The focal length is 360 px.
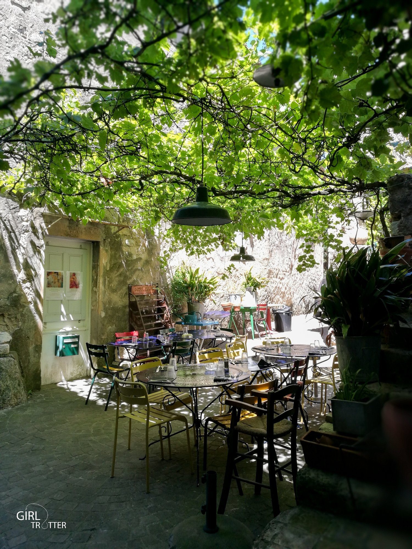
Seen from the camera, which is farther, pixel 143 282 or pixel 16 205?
pixel 143 282

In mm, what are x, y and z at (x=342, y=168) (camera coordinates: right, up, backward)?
(1428, 1108, -3760)

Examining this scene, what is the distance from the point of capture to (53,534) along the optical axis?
2506mm

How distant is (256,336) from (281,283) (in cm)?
352

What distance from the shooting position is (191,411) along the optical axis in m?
3.63

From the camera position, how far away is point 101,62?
49.0 inches

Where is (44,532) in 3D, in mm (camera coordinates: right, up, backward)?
(-1142, -1824, -2535)

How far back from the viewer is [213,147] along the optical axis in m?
3.73

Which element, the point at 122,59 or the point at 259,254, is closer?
the point at 122,59

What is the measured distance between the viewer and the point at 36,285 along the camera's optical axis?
5902 millimetres

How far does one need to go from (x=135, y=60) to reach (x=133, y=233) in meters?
6.65

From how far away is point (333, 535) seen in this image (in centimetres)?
152

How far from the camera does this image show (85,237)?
22.0ft

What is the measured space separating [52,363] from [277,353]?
401cm

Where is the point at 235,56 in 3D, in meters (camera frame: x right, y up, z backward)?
(0.10, 0.76, -1.24)

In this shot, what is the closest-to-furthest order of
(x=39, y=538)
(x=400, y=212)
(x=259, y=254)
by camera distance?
(x=39, y=538), (x=400, y=212), (x=259, y=254)

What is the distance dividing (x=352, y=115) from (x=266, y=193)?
7.78 feet

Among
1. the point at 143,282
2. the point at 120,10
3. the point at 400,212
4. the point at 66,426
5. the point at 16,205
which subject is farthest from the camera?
the point at 143,282

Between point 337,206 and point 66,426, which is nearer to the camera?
point 66,426

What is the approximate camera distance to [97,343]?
6.92 meters

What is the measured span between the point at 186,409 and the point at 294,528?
11.1 ft

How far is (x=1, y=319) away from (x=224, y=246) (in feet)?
13.6

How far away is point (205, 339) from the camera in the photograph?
872 cm
